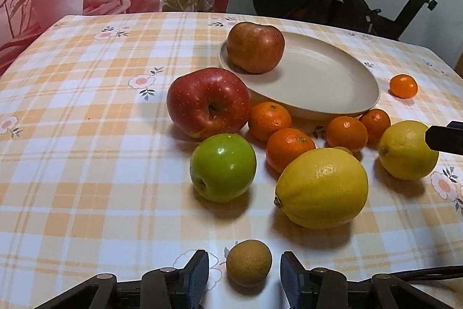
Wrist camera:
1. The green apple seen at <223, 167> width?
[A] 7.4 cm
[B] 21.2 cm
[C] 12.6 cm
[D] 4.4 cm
D
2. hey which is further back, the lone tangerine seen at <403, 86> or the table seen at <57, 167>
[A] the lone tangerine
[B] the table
A
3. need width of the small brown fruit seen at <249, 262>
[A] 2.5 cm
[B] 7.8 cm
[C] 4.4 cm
A
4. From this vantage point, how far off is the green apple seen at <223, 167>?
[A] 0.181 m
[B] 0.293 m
A
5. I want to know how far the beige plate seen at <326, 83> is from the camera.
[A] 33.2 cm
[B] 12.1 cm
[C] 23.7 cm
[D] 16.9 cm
A
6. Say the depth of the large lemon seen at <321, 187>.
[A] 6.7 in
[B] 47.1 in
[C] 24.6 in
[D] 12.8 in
A
